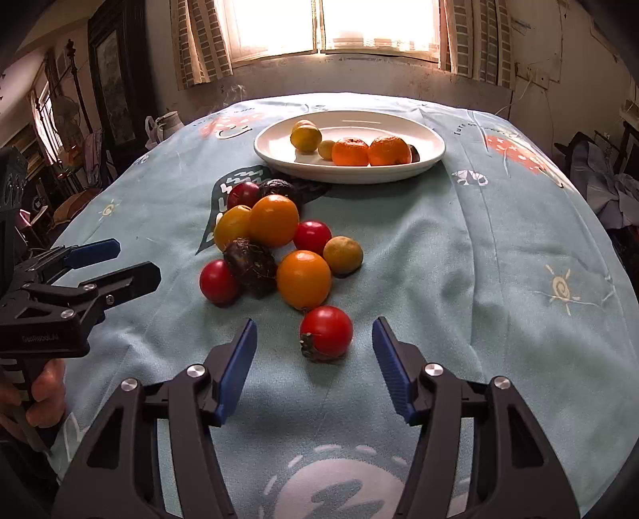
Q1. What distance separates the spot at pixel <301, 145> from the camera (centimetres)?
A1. 29.3

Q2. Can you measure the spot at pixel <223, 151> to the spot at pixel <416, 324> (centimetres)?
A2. 37.3

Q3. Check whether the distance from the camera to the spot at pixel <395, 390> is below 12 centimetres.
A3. Yes.

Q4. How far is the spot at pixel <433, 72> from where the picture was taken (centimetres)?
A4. 74.6

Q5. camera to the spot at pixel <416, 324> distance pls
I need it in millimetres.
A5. 135

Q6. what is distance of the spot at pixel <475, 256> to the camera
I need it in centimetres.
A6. 16.5

